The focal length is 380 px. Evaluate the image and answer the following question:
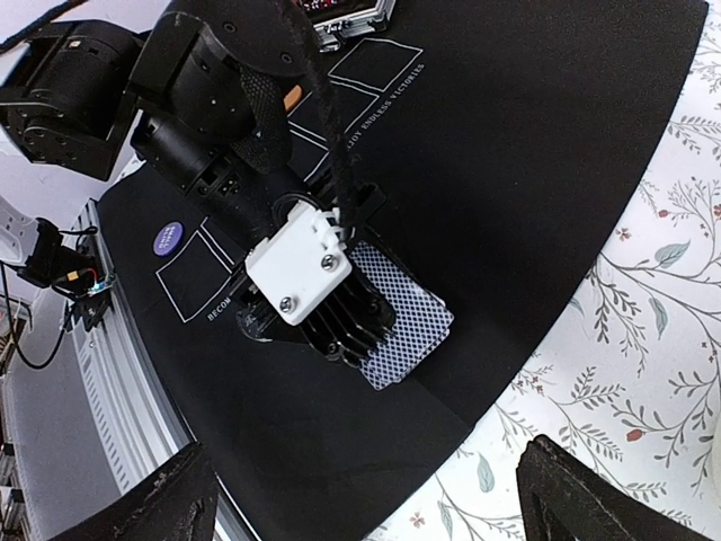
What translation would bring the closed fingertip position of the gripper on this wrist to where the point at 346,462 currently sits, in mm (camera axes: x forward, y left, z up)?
(154, 13, -85)

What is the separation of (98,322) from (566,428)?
56.5 cm

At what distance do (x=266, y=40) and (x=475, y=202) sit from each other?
0.196 meters

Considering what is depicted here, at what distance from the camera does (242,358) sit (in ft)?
1.027

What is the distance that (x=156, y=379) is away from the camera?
371 mm

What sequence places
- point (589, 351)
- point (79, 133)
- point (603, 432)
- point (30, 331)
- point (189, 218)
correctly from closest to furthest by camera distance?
point (79, 133), point (603, 432), point (589, 351), point (189, 218), point (30, 331)

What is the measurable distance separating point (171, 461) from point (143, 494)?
0.015m

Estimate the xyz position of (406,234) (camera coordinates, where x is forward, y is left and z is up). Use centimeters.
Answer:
(29.5, -3.4, 2.6)

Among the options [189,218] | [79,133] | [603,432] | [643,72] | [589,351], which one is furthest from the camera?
[189,218]

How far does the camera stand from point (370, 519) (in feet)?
0.734

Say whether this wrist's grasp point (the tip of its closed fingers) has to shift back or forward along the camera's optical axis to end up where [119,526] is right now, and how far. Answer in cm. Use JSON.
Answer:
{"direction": "back", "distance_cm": 4.3}

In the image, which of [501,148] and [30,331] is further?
[30,331]

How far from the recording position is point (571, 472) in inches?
2.69

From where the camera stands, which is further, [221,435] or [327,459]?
[221,435]

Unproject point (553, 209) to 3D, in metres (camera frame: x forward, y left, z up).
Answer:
(0.251, -0.137, 0.042)

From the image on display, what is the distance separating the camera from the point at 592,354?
209 millimetres

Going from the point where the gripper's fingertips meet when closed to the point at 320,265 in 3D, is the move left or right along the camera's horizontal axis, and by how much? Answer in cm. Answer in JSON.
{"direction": "left", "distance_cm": 1.9}

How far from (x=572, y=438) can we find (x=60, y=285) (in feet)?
2.061

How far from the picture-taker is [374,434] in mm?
248

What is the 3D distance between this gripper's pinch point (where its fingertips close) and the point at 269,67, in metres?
0.141

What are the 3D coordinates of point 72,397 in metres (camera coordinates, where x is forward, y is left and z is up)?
(0.432, 0.428, -0.190)

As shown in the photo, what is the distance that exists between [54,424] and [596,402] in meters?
0.700

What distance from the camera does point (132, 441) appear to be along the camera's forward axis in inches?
13.69

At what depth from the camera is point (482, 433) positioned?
221 mm

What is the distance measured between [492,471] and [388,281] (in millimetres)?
140

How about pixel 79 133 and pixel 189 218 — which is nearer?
pixel 79 133

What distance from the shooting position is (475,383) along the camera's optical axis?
0.233 m
